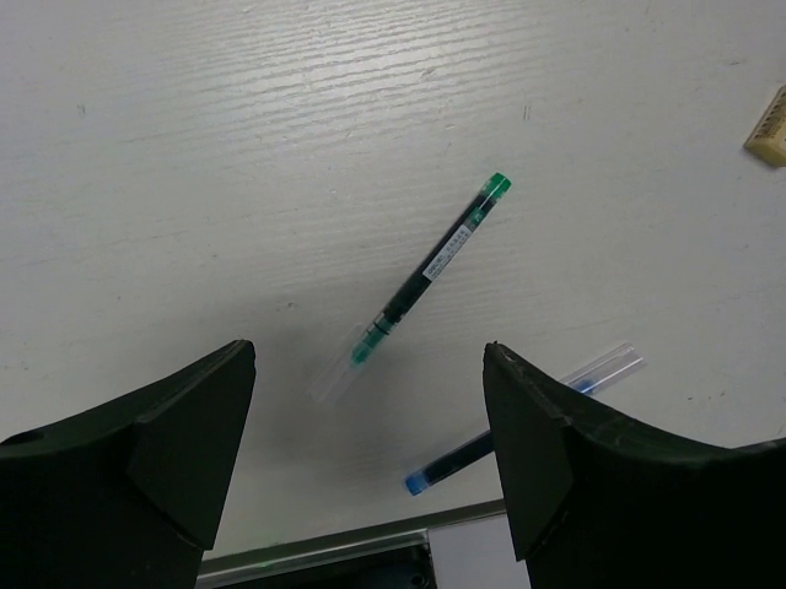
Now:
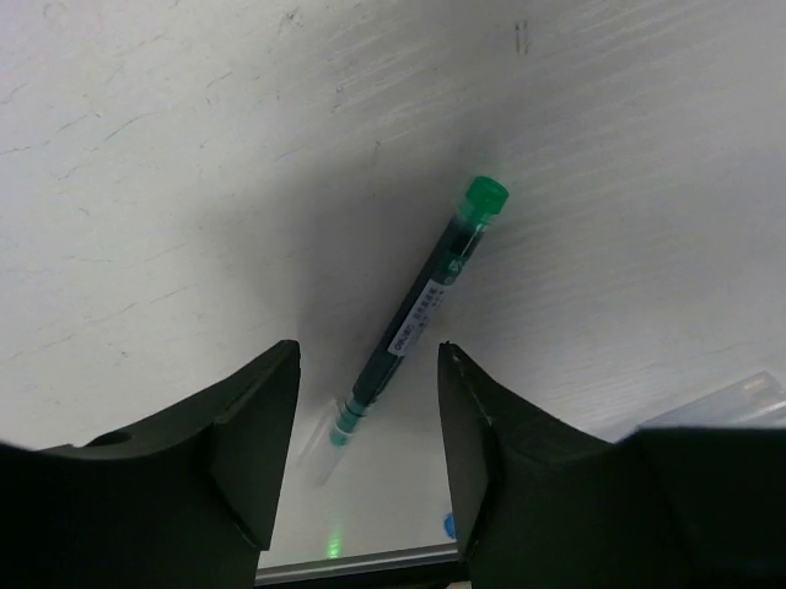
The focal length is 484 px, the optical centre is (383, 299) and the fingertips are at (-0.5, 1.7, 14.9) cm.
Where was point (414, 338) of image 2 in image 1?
[442, 266]
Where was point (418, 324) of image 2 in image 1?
[447, 255]
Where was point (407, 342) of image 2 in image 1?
[436, 269]
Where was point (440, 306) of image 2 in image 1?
[463, 244]
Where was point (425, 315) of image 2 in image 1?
[453, 250]
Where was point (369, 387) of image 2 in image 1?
[399, 305]
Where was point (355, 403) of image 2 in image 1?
[385, 320]
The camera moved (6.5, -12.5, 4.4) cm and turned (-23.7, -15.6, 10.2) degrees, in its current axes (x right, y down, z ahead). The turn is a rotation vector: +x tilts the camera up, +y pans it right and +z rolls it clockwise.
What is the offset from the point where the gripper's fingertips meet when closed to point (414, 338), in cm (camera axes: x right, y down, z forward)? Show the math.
Same point in image 1: (442, 266)
Lens distortion: small
Without the rotation = (442, 266) rotated by (23.7, 15.6, -10.2) degrees = (575, 7)
Shift in y = 7 - 338 = -331 px
Pixels from centre = 7 - 299 = -292 px
Depth = (focal length * move down - pixels from centre * move ahead) / shift = (484 * (-12.5) - (-292) * 4.4) / (-331) = (-6050 - (-1284.8)) / (-331) = -4765.2 / (-331) = 14.4 cm
Right of the camera = (x - centre x) * depth / focal length = (414 - 383) * 14.4 / 484 = 0.9 cm
Down from the camera = (y - centre y) * depth / focal length = (338 - 299) * 14.4 / 484 = 1.2 cm
Offset = (right, down, depth) - fingertips = (0.9, 1.2, 14.4) - (-0.5, 1.7, 14.9) = (1.4, -0.5, -0.5) cm
Between the fingers? yes
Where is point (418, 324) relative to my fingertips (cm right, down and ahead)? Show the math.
Same point in image 1: (447, 255)
Lens distortion: small
Without the rotation = (447, 255) rotated by (23.7, 15.6, -10.2) degrees = (580, -10)
Shift in y = -10 - 324 = -334 px
Pixels from centre = -10 - 299 = -309 px
Depth = (focal length * move down - pixels from centre * move ahead) / shift = (484 * (-12.5) - (-309) * 4.4) / (-334) = (-6050 - (-1359.6)) / (-334) = -4690.4 / (-334) = 14.0 cm
Right of the camera = (x - centre x) * depth / focal length = (418 - 383) * 14.0 / 484 = 1.0 cm
Down from the camera = (y - centre y) * depth / focal length = (324 - 299) * 14.0 / 484 = 0.7 cm
Offset = (right, down, depth) - fingertips = (1.0, 0.7, 14.0) - (-0.5, 1.7, 14.9) = (1.5, -1.0, -0.9) cm
Between the fingers? maybe
